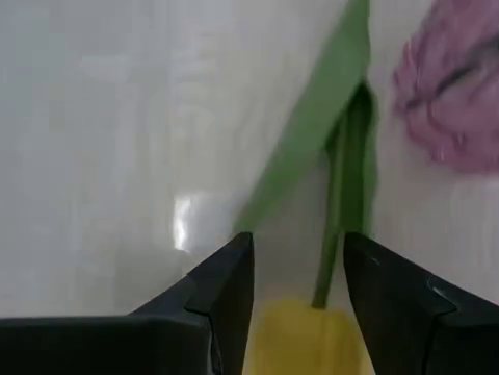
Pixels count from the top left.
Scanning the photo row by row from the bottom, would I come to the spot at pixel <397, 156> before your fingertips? No.
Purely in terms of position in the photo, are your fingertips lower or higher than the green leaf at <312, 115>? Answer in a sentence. The fingertips are lower in the photo.
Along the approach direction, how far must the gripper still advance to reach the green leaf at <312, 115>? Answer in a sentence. I'd say 3.4 cm.
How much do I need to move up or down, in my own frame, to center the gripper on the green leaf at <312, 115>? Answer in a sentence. The green leaf at <312, 115> is 3.9 cm up.
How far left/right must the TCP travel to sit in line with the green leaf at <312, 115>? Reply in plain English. Roughly 0.7 cm to the right for the green leaf at <312, 115>.
